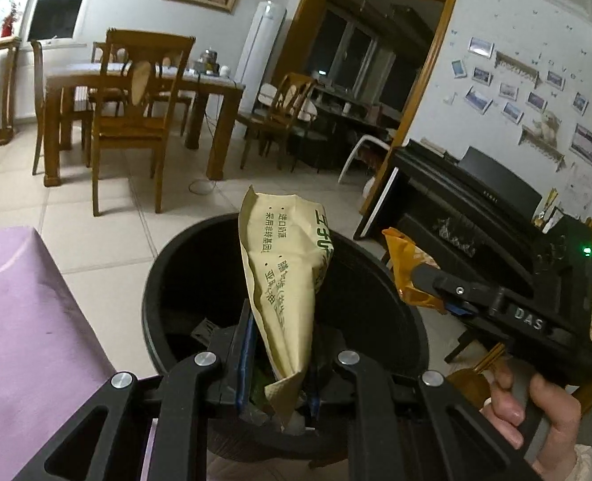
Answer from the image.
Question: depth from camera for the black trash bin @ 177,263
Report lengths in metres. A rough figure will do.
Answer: The camera is 0.2 m from the black trash bin @ 177,263.

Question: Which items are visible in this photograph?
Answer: Bin, wrappers, table, chairs, piano, wall photos

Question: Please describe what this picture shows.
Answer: A gripper holds a beige wrapper with printed text over a black bin in a tiled room furnished with a wooden table, chairs and a black piano.

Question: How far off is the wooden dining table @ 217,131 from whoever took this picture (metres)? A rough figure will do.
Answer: About 1.8 m.

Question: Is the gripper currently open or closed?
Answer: The gripper is partly closed, with a wrapper held between its jaws.

